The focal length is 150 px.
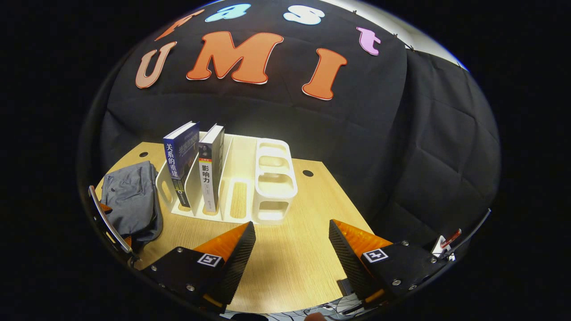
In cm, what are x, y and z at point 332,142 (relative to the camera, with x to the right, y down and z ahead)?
(25.5, -13.3, 76.2)

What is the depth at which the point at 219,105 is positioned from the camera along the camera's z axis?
519 mm

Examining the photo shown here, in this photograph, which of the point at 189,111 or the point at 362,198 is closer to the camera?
the point at 189,111

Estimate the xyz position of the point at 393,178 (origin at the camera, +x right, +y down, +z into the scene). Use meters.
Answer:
(0.670, 0.100, 0.708)

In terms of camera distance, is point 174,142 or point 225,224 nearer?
point 174,142

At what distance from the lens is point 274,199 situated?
328mm

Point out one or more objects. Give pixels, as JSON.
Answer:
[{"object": "bag", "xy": [129, 200]}]

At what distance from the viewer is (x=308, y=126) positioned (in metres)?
0.67

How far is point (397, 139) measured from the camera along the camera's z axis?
2.299 feet

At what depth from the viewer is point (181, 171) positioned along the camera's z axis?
27.6 centimetres

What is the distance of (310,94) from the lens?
55.5cm

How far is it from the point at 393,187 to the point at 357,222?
1.565 feet

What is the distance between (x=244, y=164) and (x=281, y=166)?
0.560 ft

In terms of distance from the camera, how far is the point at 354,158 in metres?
0.87

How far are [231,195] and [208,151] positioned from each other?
0.806 ft

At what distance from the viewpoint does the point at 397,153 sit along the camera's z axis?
69.4 cm

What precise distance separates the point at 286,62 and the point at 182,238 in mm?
751

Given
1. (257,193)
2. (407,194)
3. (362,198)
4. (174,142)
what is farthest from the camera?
(362,198)
